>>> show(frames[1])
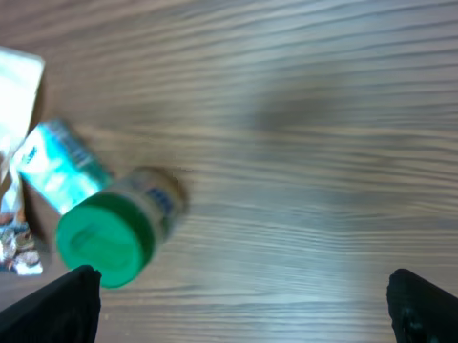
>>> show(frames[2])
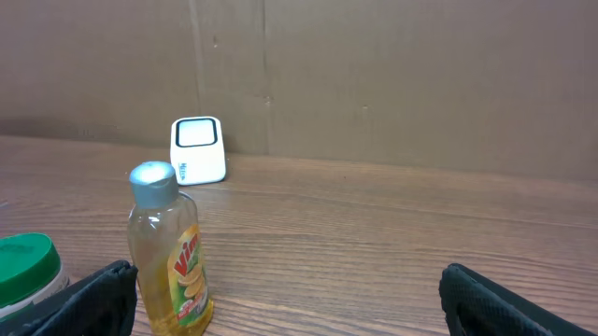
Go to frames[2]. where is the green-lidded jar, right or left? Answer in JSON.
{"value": "left"}
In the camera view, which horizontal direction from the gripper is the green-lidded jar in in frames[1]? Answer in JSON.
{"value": "left"}
